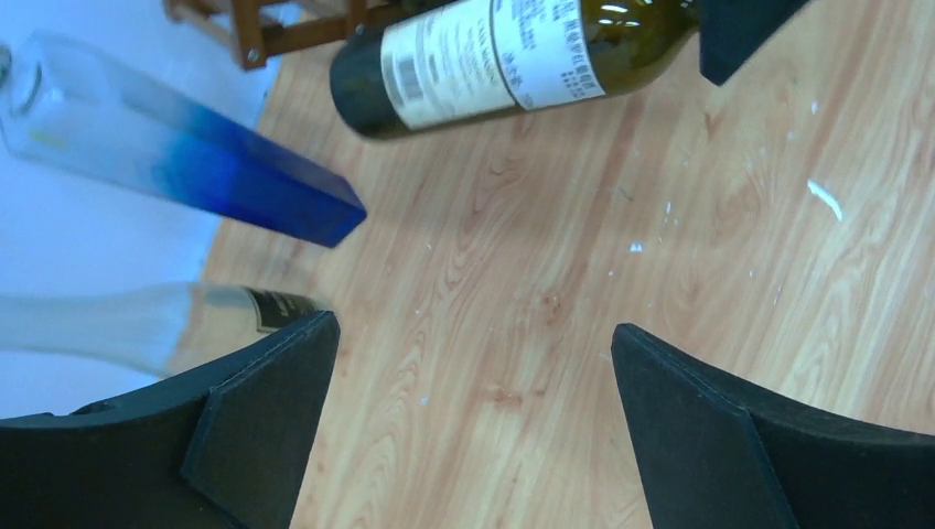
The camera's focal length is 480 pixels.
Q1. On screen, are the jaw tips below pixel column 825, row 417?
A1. no

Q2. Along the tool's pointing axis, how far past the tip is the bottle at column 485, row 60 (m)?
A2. about 0.156 m

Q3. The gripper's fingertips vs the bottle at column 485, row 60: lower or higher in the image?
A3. lower

